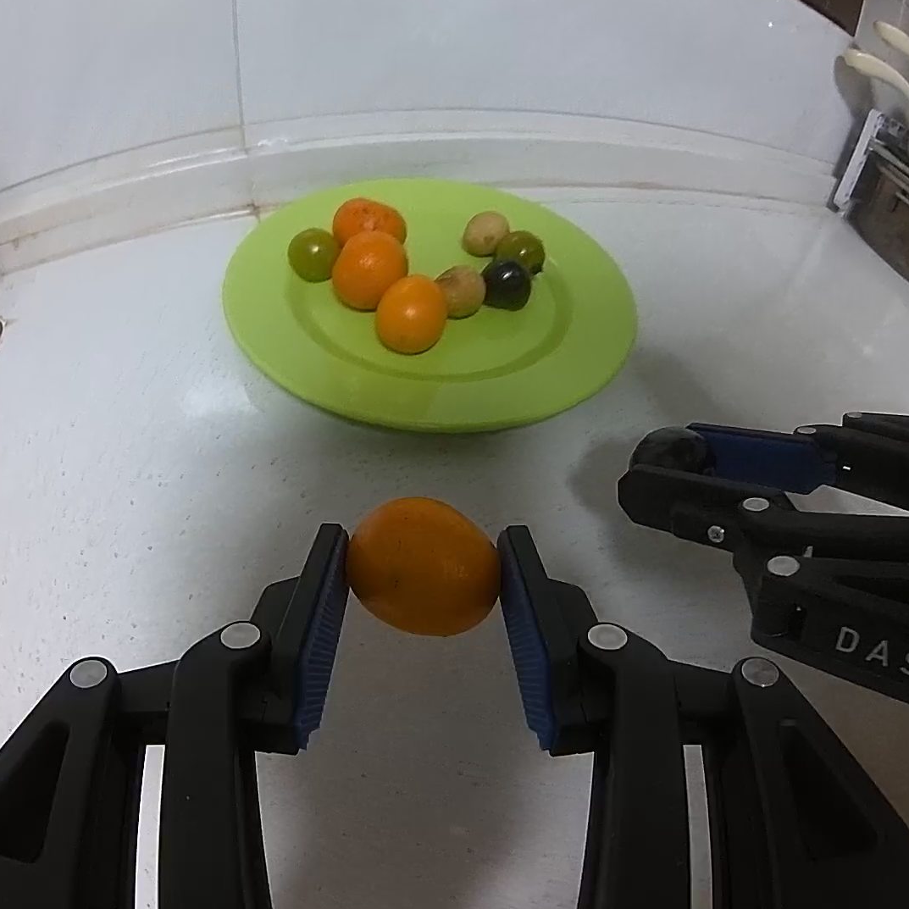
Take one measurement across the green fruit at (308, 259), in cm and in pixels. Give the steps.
Actual size: about 2.9 cm
Edges: (302, 278), (321, 228)
Size in the image = sqrt((321 - 302)^2 + (278 - 228)^2) = 53 px
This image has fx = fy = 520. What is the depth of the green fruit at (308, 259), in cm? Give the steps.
Distance = focal length * actual size / size in the image = 520 * 2.9 / 53 = 28.5 cm
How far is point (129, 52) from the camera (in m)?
0.234
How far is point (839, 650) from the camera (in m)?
0.065
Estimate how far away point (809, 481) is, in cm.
13.1
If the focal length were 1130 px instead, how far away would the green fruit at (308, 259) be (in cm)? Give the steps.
Distance = focal length * actual size / size in the image = 1130 * 2.9 / 53 = 61.8 cm
